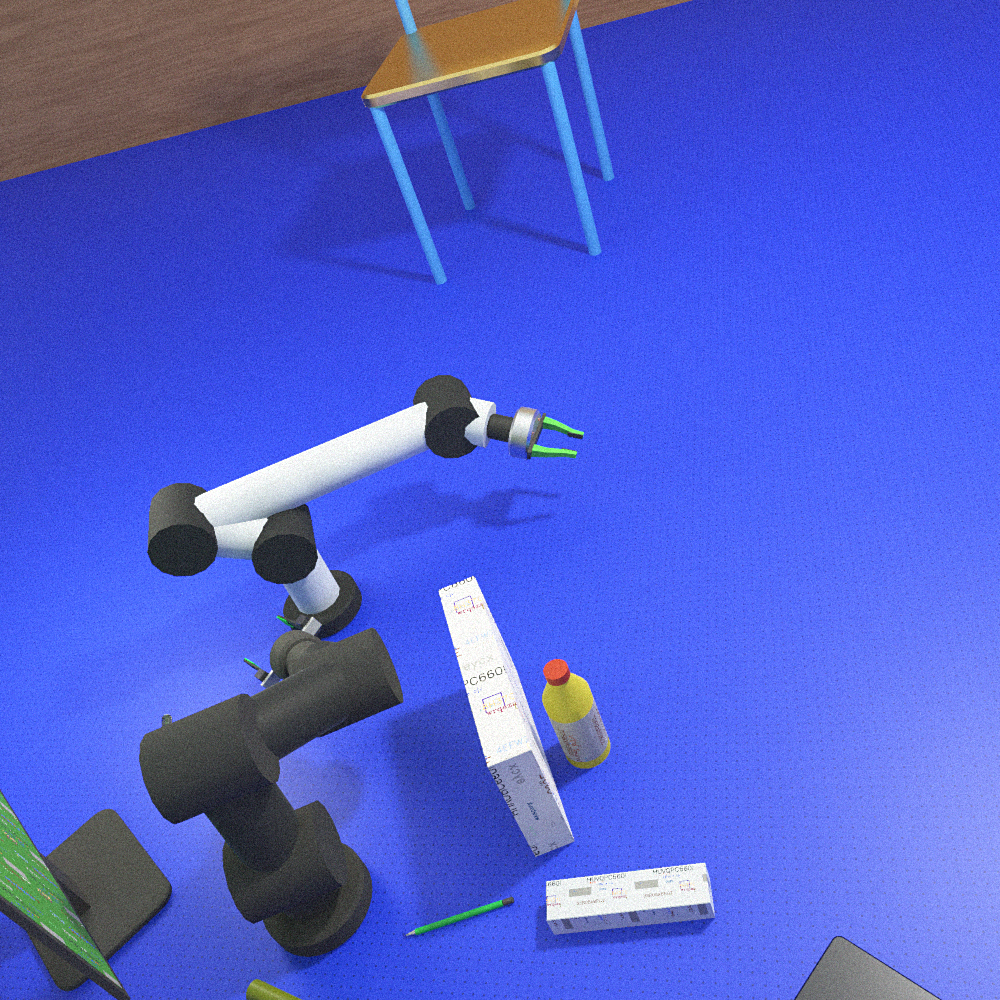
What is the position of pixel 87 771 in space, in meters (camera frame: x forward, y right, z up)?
(1.477, -0.627, -0.413)

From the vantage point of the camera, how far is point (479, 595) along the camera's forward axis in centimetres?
122.9

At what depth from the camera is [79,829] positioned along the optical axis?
1383 mm

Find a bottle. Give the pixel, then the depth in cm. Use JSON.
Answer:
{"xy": [574, 716], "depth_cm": 115.6}

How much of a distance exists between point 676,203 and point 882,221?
49.7 centimetres

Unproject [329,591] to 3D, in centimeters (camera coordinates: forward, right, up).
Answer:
(153.1, -26.9, -14.4)

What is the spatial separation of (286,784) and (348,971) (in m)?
0.298

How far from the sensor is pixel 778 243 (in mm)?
2018

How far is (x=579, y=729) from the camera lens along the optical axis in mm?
1173

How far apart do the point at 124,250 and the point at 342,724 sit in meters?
2.486

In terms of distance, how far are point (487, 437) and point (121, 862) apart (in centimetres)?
80.6

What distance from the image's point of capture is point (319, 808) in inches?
45.00

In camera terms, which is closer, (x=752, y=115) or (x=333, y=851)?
(x=333, y=851)

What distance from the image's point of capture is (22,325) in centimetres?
293.5

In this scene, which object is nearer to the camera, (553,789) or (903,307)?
(553,789)

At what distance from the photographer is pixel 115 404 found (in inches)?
93.00

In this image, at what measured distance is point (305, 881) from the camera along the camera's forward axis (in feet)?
3.548

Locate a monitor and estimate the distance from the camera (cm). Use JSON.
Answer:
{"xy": [94, 886], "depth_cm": 130.1}

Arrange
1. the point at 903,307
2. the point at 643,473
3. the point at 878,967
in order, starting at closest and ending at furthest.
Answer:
the point at 878,967, the point at 643,473, the point at 903,307
